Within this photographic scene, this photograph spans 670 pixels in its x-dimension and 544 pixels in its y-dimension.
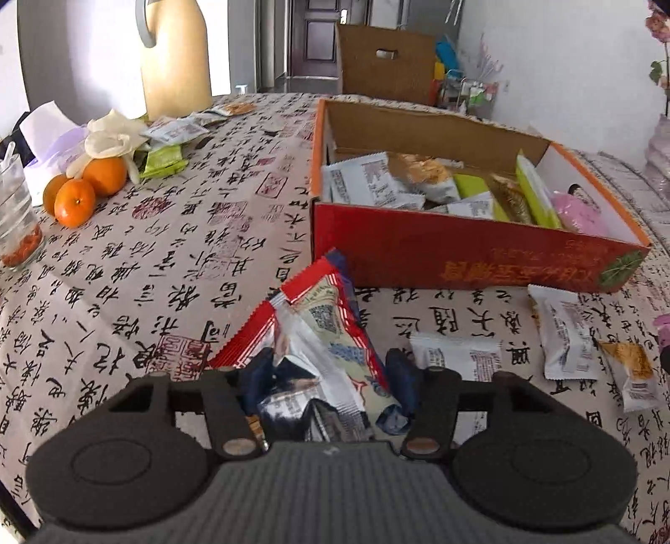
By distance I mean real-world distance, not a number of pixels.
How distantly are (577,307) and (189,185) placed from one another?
0.400m

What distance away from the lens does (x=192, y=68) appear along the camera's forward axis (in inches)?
17.49

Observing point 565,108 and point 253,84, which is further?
point 253,84

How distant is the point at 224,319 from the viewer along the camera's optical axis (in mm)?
197

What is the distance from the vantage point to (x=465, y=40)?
203.6 centimetres

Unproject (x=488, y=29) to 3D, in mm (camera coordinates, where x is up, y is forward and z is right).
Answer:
(1816, 1600, 1142)

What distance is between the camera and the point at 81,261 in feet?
0.737

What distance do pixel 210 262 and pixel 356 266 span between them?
0.115 meters

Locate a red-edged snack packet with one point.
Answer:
(324, 330)

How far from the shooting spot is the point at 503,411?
68 mm

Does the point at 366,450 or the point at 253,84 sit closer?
the point at 366,450

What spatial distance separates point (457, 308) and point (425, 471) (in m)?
0.181

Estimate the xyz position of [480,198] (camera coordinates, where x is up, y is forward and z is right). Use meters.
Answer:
(0.065, 0.249, 0.127)

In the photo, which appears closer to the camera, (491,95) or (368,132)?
(368,132)

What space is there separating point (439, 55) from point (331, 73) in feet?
7.811

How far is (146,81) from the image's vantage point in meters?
0.428

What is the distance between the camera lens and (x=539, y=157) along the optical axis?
364 millimetres

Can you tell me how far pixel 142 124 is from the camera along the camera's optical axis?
0.338m
